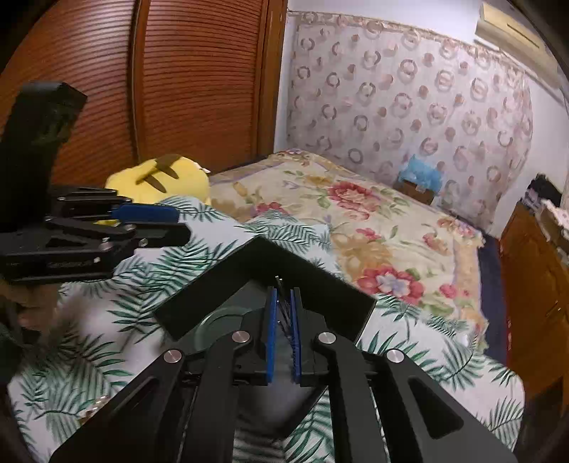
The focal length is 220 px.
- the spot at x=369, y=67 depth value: 1.318 m.
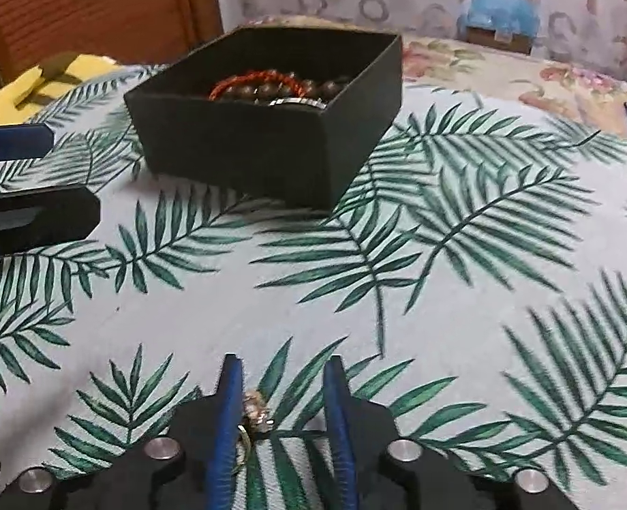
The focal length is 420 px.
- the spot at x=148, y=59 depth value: 1.133 m.
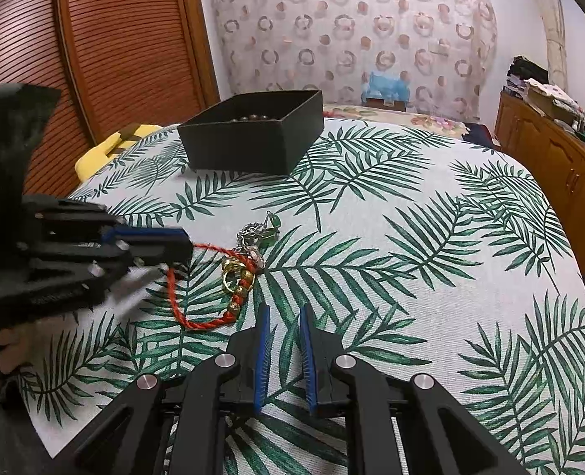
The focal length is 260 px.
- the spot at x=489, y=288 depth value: 0.129 m.
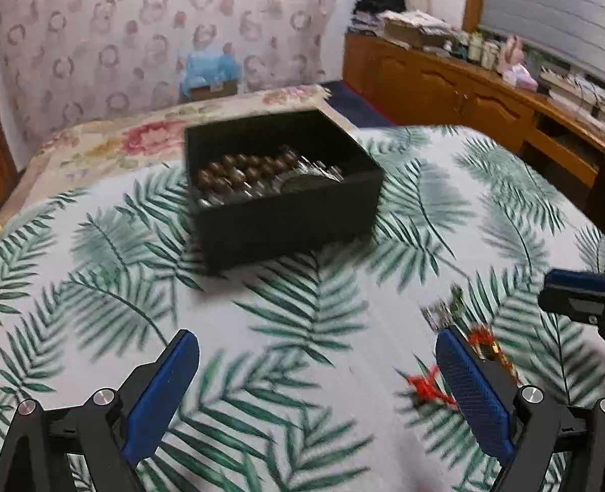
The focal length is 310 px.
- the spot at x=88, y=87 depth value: 1.436 m.
